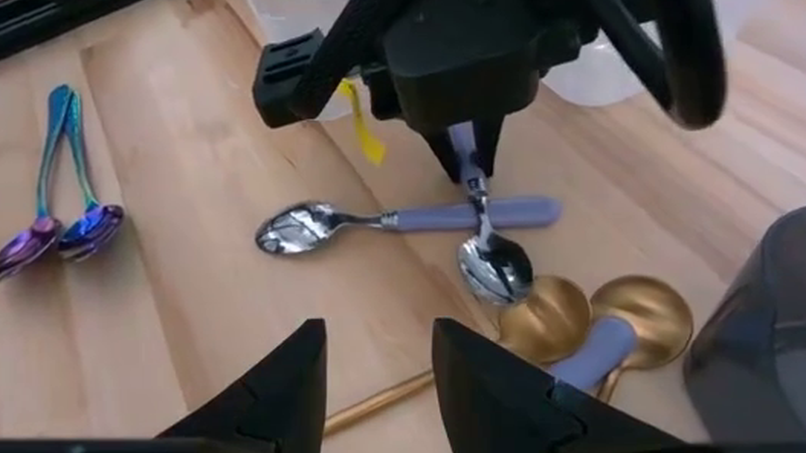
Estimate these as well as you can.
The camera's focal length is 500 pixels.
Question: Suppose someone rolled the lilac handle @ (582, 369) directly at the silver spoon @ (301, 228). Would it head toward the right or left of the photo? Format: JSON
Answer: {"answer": "left"}

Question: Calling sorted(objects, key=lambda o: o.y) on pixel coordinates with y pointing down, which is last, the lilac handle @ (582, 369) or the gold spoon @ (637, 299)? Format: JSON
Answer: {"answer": "the lilac handle"}

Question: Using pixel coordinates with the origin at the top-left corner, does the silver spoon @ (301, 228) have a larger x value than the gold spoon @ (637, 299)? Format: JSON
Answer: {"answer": "no"}

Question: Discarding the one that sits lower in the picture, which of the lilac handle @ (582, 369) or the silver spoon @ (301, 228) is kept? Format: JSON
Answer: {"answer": "the silver spoon"}

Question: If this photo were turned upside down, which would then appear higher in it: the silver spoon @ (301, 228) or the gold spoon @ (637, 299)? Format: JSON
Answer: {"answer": "the gold spoon"}

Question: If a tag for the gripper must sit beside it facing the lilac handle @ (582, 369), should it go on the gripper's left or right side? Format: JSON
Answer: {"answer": "right"}

